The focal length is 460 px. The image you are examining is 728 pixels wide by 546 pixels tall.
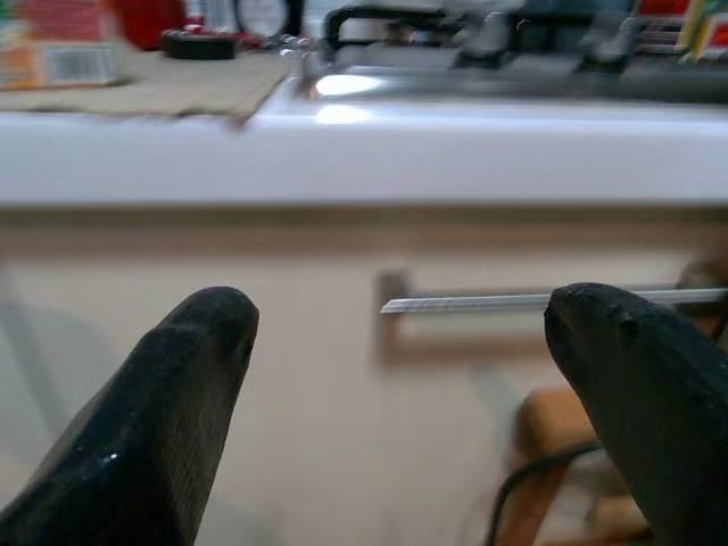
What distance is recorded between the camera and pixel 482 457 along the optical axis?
32.6 cm

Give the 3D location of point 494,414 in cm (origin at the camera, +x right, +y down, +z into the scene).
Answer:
(8.7, 9.9, 30.5)

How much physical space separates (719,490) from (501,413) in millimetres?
260

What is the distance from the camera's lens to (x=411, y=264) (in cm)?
24.2

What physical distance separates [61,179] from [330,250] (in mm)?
124

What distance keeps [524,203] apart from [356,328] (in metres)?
0.11

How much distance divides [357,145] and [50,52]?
148mm

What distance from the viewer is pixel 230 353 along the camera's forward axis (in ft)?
0.29

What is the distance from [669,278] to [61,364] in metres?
0.35

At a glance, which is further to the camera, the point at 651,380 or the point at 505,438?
the point at 505,438

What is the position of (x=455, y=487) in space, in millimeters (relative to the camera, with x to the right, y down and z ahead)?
(69, 165, 341)

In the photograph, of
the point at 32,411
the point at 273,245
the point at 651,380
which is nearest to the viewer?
the point at 651,380

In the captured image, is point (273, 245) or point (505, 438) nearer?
point (273, 245)

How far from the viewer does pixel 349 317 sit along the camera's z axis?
260 millimetres

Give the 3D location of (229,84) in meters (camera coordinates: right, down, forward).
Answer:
(-0.070, -0.096, 0.239)

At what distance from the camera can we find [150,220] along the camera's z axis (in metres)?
0.22

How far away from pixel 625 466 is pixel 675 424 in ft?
0.06

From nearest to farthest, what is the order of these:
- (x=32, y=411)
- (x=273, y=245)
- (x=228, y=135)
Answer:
(x=228, y=135), (x=273, y=245), (x=32, y=411)

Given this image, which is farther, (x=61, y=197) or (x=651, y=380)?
(x=61, y=197)

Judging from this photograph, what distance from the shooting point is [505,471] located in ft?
1.10

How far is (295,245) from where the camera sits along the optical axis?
23.4 centimetres

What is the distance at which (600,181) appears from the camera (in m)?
0.21

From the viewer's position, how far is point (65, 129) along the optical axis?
19.0 cm
